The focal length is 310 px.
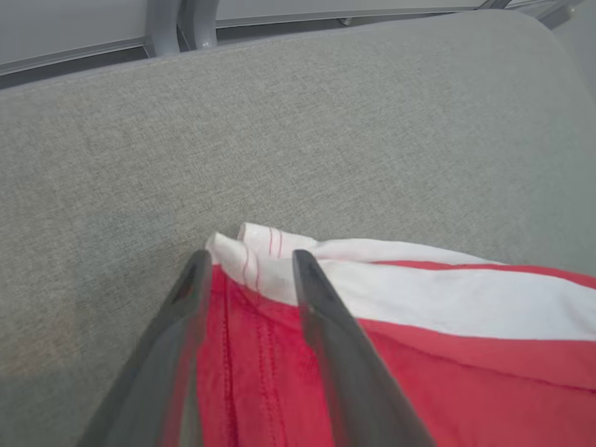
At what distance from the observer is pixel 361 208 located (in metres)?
0.196

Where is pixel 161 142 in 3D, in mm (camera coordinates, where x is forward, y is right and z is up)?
(147, -69, 41)

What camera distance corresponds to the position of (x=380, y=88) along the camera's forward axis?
0.794 feet

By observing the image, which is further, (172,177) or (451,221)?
(451,221)

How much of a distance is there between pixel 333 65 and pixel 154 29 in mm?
332

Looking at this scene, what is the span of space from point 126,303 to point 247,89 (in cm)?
13.7

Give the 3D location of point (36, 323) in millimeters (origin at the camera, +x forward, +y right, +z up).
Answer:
(103, -99, -38)

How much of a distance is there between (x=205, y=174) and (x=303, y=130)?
73mm

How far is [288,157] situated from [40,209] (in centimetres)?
12.6

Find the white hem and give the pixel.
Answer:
[259,244]

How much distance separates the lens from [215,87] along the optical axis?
171 mm

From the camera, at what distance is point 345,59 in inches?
9.13

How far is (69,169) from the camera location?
12.3cm

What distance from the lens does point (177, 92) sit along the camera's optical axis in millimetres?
158

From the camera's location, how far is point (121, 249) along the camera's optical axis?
0.407 ft

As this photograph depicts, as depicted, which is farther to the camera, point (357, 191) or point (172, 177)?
point (357, 191)

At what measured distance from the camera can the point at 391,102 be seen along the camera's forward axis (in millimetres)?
242

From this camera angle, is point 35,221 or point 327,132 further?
point 327,132
